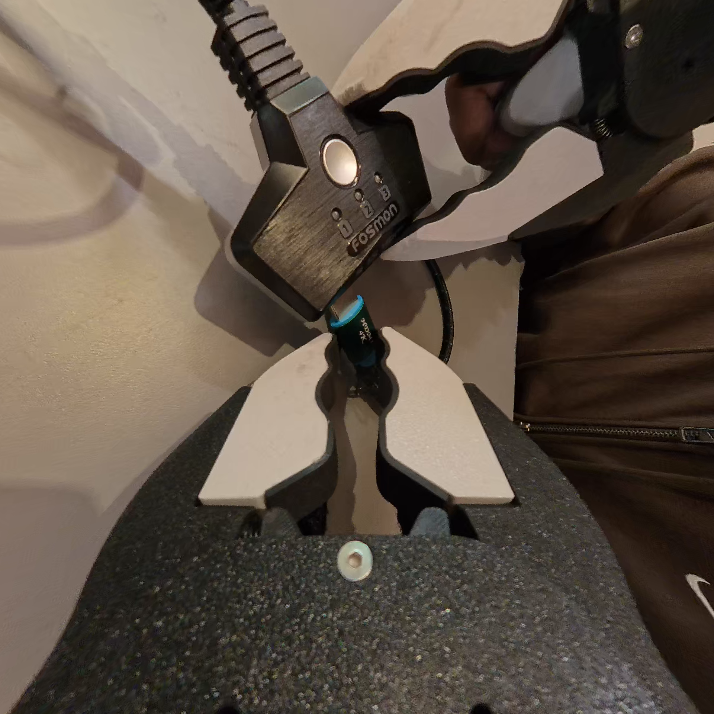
Question: Point (596,501) is how far from the camera? Round it. Reply in plain English.
Answer: From the viewpoint of this photo, point (596,501) is 24 cm away.

Question: How far into the scene is point (574,607), counting from the camera? Round it. Reply in plain English.
Answer: The distance between the lens and point (574,607) is 4 cm.

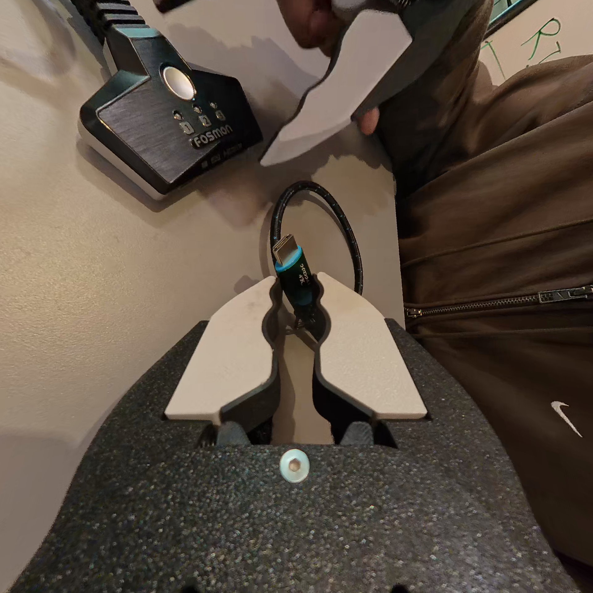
Question: Point (260,167) is how far from the camera? Round it. Reply in plain English.
Answer: From the viewpoint of this photo, point (260,167) is 17 cm away.

Question: How far into the scene is point (90,48), counting from the camera? Round it. Reply in plain English.
Answer: The distance between the lens and point (90,48) is 11 cm.

